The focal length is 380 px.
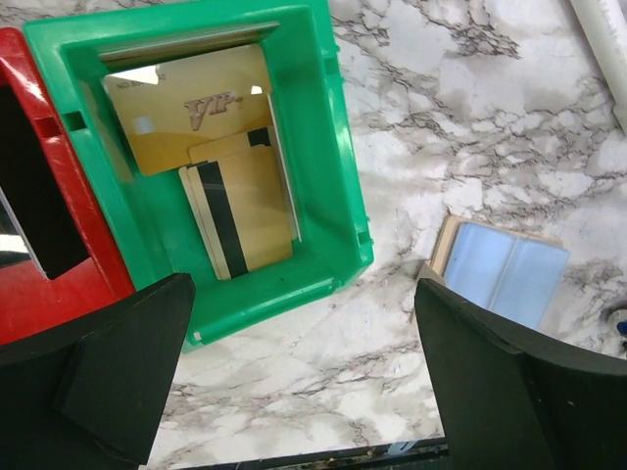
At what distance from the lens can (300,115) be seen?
21.3cm

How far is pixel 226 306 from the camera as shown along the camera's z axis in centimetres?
24.2

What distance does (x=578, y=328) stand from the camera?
17.65 inches

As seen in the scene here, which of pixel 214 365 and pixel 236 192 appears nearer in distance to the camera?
pixel 236 192

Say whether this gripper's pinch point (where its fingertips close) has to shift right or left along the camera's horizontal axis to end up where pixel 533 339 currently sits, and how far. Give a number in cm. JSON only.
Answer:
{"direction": "right", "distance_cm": 5.5}

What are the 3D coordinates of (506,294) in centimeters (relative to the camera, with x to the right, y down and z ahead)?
(18.5, 5.3, 37.1)

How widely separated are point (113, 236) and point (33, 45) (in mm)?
77

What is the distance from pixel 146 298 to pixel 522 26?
0.34 metres

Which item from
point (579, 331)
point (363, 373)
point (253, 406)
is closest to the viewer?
point (253, 406)

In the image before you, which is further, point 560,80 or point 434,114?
point 560,80

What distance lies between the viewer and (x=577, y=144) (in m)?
0.36

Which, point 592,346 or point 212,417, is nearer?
point 212,417

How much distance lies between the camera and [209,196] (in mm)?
234

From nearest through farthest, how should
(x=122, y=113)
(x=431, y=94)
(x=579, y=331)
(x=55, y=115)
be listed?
(x=55, y=115) < (x=122, y=113) < (x=431, y=94) < (x=579, y=331)

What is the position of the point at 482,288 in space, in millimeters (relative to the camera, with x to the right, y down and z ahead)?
(155, 45, 356)

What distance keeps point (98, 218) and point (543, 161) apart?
0.36 meters

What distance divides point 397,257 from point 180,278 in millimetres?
218

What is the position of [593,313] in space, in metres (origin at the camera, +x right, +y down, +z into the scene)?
(0.329, 0.088, 0.450)

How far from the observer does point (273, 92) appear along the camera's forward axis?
22.6 centimetres

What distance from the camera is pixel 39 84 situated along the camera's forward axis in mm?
142

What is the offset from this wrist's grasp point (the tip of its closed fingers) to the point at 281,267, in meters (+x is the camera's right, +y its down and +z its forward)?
(-0.018, 0.001, 0.120)

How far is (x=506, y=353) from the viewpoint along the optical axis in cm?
7.7

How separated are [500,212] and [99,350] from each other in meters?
0.35

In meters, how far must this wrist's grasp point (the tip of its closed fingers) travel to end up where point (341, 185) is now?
0.07

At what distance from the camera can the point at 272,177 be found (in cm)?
24.6

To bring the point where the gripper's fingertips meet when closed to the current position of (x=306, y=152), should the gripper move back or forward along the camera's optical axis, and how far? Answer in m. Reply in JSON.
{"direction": "forward", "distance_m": 0.075}

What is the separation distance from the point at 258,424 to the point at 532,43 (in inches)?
15.29
